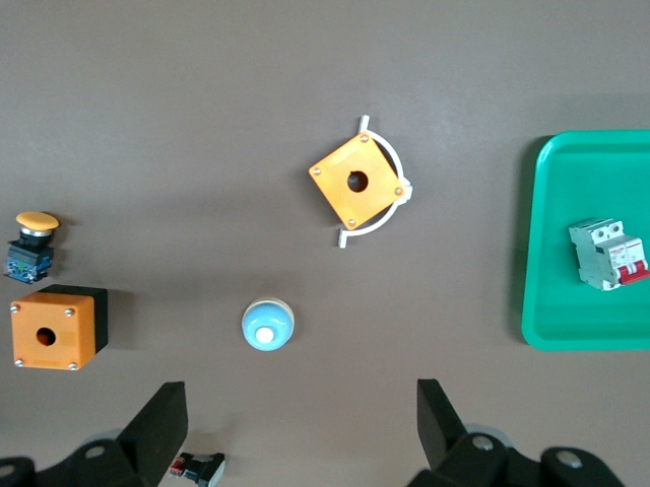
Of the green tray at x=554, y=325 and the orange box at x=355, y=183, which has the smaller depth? the orange box
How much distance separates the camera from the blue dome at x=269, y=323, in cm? 46.2 cm
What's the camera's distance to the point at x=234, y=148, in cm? 45.6 cm
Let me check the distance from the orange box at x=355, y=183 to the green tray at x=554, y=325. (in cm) 32.2 cm
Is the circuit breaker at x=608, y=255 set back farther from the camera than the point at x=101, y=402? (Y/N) N
